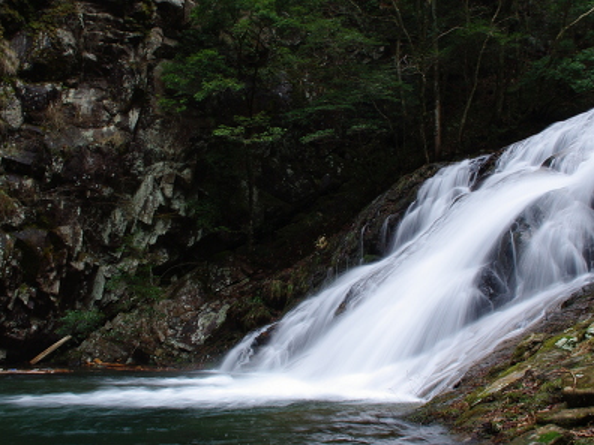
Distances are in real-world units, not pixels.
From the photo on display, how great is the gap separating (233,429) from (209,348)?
822 centimetres

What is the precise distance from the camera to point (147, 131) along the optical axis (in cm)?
1537

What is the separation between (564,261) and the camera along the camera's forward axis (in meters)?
8.19

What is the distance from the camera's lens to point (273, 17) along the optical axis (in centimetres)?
1428

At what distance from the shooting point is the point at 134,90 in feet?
50.4

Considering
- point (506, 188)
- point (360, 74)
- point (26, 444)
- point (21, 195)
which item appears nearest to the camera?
point (26, 444)

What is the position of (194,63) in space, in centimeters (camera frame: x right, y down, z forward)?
(-267, -414, 1456)

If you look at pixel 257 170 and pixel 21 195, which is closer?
pixel 21 195

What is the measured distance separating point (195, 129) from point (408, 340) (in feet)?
32.7

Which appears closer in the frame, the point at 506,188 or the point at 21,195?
the point at 506,188

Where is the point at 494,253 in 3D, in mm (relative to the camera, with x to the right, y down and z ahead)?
(3169, 508, 8915)

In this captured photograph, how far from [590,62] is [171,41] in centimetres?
1241

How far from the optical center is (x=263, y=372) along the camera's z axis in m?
10.7

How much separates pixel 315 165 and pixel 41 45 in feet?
27.1

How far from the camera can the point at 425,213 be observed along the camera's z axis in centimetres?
1250

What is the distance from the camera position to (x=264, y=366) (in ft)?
36.1

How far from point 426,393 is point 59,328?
1013cm

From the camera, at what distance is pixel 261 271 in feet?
51.1

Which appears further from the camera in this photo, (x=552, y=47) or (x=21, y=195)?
(x=552, y=47)

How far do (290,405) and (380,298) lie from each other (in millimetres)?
3913

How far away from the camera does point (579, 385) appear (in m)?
4.02

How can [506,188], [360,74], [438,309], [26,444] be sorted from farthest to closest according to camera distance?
[360,74] → [506,188] → [438,309] → [26,444]

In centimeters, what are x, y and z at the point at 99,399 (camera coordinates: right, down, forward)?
(-268, 241, 756)
